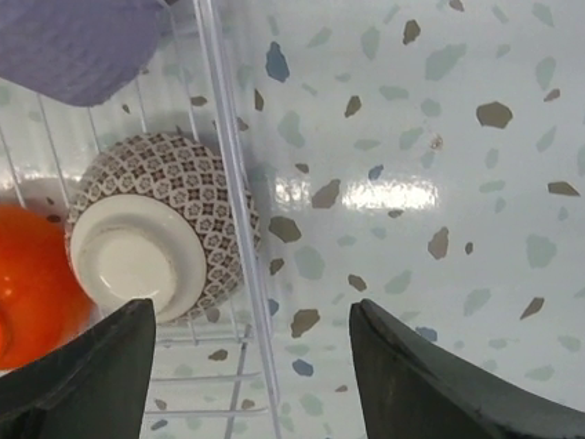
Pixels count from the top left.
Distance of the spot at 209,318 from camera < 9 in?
no
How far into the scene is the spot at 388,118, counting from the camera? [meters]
Approximately 0.315 m.
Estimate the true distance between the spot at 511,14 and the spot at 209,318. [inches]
Looks like 10.0 in.
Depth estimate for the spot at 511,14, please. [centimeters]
It's about 29.2 cm away.
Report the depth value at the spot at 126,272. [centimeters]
Around 26.9 cm.
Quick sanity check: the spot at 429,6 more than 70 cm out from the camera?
no
